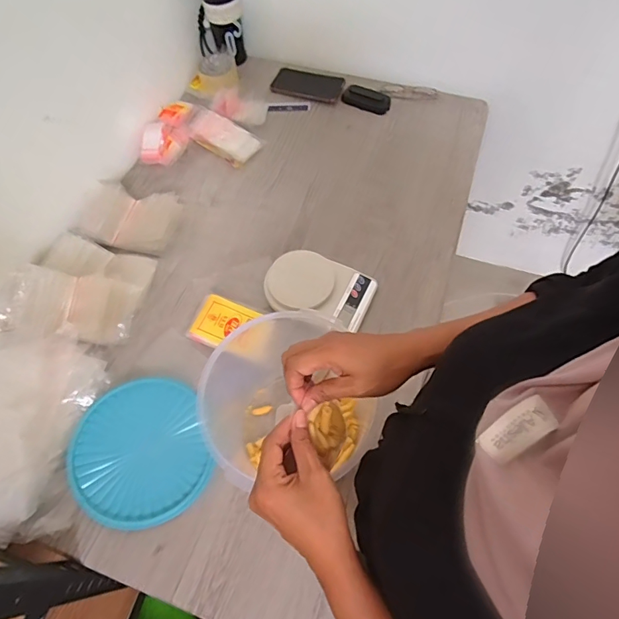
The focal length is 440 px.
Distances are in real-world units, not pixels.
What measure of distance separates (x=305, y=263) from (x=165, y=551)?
1.571 ft

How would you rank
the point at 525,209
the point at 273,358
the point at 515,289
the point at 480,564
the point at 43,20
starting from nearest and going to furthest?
1. the point at 480,564
2. the point at 273,358
3. the point at 43,20
4. the point at 525,209
5. the point at 515,289

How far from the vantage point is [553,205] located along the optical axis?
1.224 m

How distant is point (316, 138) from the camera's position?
910 millimetres

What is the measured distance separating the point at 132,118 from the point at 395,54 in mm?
608

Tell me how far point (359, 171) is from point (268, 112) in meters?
0.260

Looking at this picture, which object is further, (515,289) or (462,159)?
(515,289)

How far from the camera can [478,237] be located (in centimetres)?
141.9

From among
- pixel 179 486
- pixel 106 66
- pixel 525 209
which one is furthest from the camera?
pixel 525 209

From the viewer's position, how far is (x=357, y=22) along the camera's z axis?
935 mm

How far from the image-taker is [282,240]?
32.02 inches

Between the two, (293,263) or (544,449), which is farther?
(293,263)

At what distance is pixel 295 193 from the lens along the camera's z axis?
33.31 inches

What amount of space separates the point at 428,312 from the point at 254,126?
53.5 centimetres

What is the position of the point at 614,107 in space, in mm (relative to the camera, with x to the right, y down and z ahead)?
(687, -455, 980)

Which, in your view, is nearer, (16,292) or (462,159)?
(16,292)

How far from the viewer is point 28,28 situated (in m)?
0.792

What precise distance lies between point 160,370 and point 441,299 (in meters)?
0.512

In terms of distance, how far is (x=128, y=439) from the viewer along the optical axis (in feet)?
2.177

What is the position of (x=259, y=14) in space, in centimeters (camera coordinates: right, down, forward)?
(-11.3, -66.7, 98.0)

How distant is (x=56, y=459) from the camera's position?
0.628 m

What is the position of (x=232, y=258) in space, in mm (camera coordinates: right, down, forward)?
(-143, -96, 809)

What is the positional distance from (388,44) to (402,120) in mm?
173
